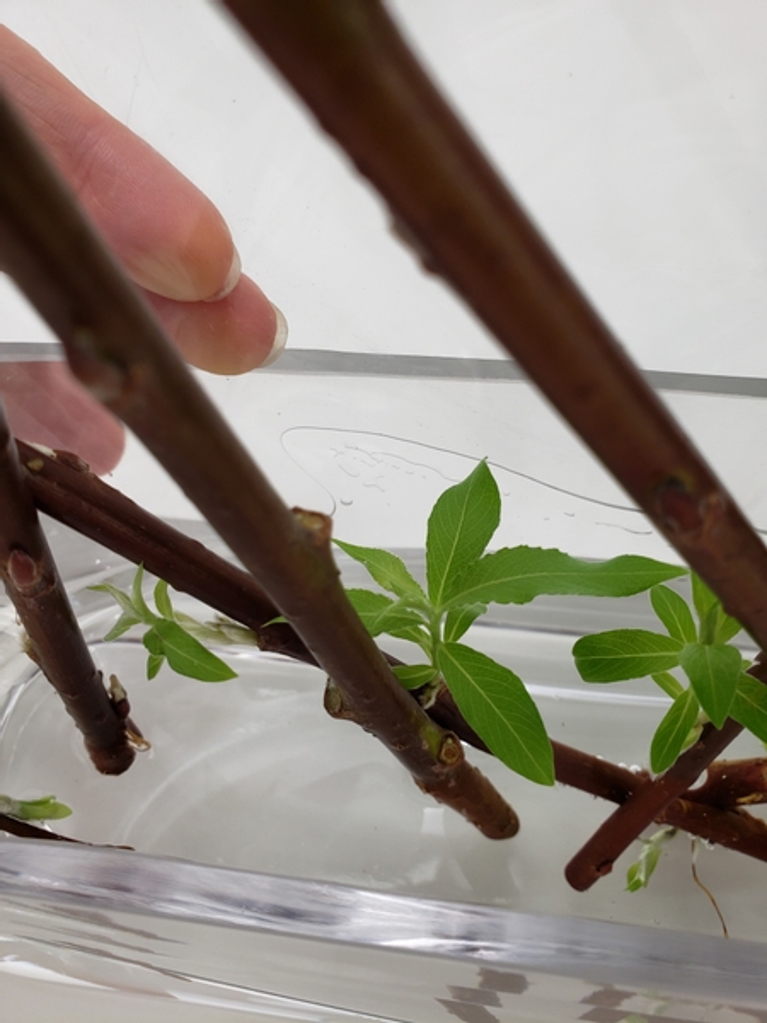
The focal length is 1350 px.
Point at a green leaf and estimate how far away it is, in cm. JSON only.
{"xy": [554, 577], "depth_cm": 22.8}
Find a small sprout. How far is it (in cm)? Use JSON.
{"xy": [469, 602], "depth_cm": 23.5}
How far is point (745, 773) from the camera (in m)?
0.277
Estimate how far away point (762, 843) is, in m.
0.289
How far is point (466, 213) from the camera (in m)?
0.143
